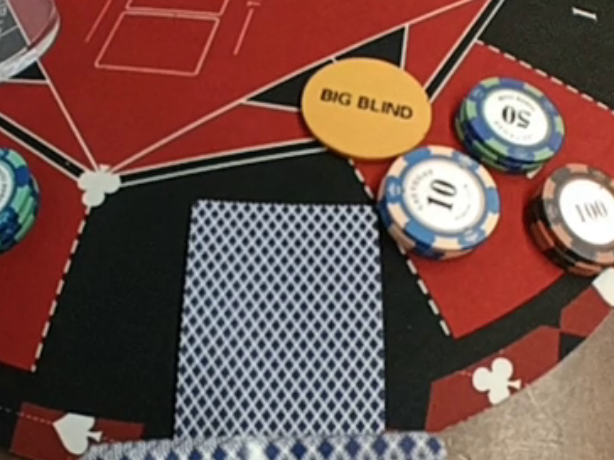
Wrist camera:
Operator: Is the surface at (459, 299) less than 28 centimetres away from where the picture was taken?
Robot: Yes
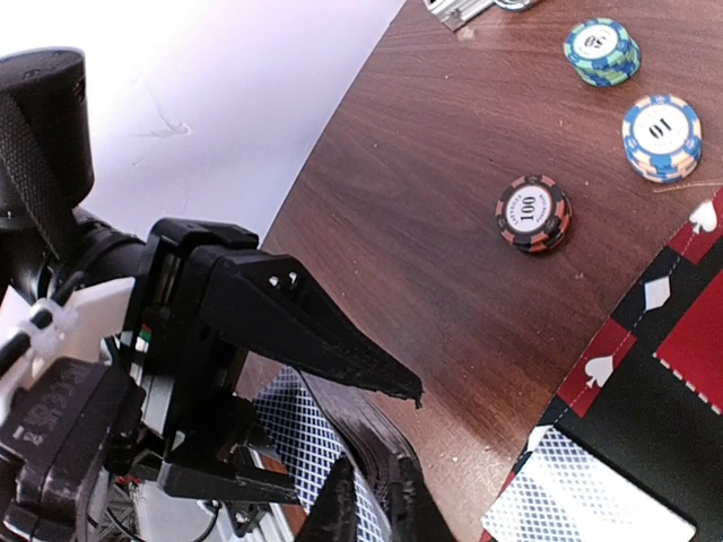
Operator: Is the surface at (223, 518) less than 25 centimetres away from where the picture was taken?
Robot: No
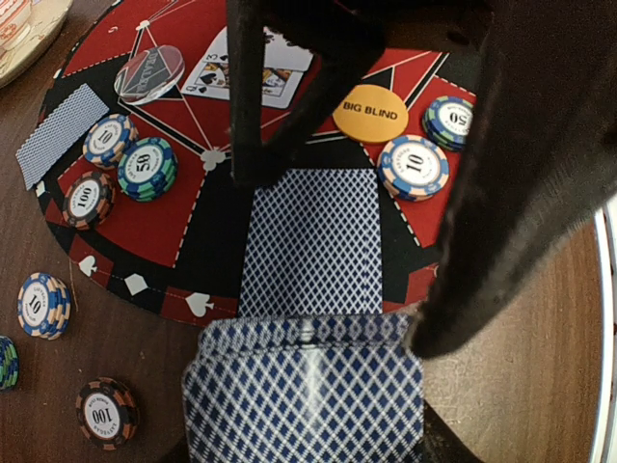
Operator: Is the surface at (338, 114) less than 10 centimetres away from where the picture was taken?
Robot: No
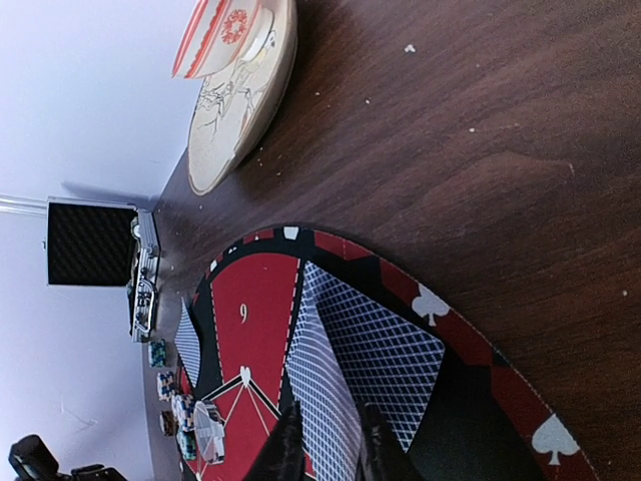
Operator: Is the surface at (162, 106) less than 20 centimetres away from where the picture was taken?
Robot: No
